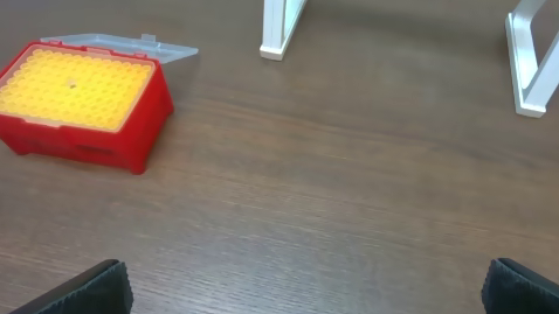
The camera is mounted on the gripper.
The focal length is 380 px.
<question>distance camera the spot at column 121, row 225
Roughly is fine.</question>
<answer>around 32 cm</answer>
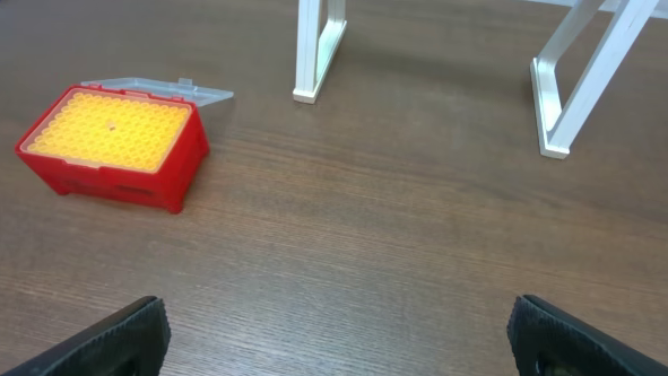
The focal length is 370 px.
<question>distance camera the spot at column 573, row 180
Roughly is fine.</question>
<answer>around 38 cm</answer>
